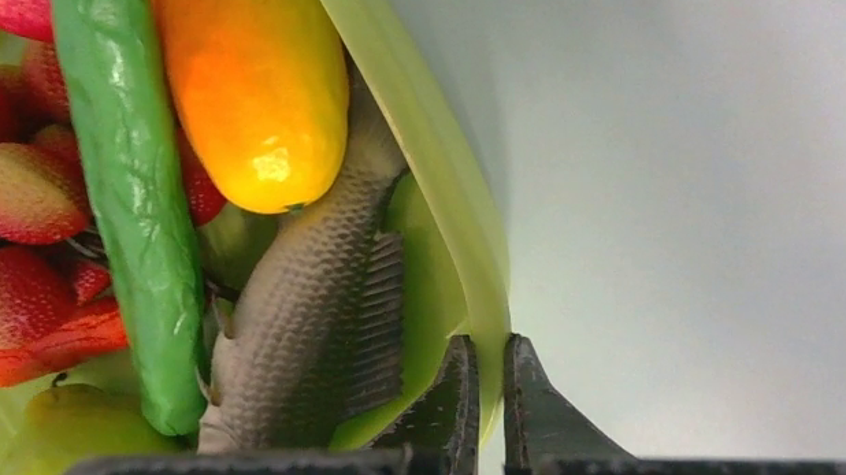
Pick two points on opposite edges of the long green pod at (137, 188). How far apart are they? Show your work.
Real size ≈ 2.4 cm
Edges: (91, 198), (180, 180)
Size in pixels = √((180 − 91)² + (198 − 180)²) = 91 px
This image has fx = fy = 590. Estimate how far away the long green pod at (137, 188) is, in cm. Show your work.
Distance = focal length × real size / size in pixels = 590 × 2.4 / 91 = 15.6 cm
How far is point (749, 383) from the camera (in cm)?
20.0
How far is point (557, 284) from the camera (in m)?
0.216
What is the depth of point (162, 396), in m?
0.183
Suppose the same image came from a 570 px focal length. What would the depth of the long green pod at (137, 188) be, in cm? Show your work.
Distance = focal length × real size / size in pixels = 570 × 2.4 / 91 = 15.0 cm
